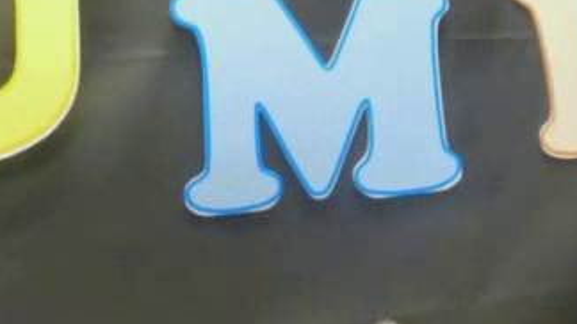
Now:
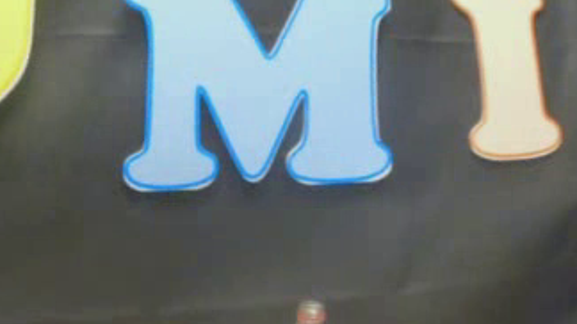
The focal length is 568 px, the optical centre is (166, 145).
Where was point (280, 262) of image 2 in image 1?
[352, 279]
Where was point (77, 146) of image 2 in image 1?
[136, 173]
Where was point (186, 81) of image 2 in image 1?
[243, 98]
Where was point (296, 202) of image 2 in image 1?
[366, 216]
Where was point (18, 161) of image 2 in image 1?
[77, 191]
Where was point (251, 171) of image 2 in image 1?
[318, 188]
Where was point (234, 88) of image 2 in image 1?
[293, 102]
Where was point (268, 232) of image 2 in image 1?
[338, 249]
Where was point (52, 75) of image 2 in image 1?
[104, 101]
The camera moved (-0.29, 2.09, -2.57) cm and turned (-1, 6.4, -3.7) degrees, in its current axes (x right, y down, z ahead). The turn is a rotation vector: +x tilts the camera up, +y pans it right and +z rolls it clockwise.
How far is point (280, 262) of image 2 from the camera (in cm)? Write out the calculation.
In image 1: (352, 279)
Lens distortion: too large to triangulate
Estimated depth ≈ 74.1 cm
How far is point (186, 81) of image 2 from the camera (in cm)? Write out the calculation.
In image 1: (243, 98)
Lens distortion: too large to triangulate
Estimated depth ≈ 72.5 cm
